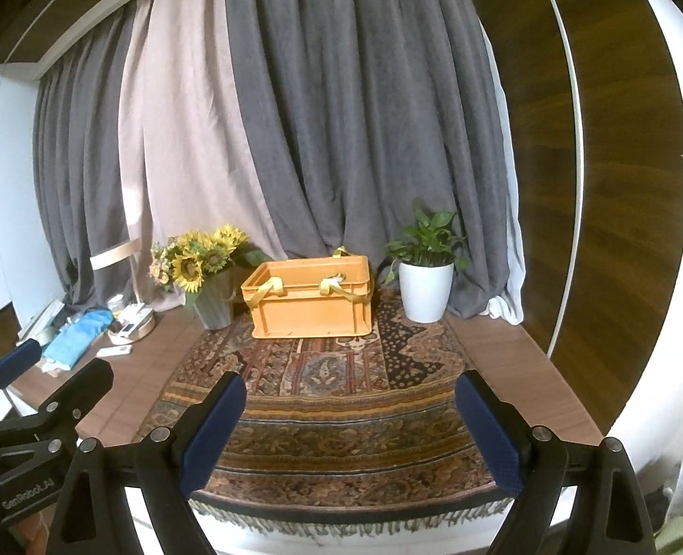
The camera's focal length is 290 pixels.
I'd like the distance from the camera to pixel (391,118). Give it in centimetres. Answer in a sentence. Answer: Along the camera's viewing axis, pixel (391,118) is 66.0cm out.
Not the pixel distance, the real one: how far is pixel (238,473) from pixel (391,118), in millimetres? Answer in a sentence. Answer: Pixel (238,473) and pixel (391,118) sit about 818mm from each other.
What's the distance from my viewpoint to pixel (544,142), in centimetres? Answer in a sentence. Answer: Looking through the camera, pixel (544,142) is about 45.3cm away.
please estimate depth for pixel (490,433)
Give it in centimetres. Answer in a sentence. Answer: From the viewpoint of this photo, pixel (490,433) is 7.0cm away.
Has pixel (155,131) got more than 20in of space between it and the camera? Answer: yes
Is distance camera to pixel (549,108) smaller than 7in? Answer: no
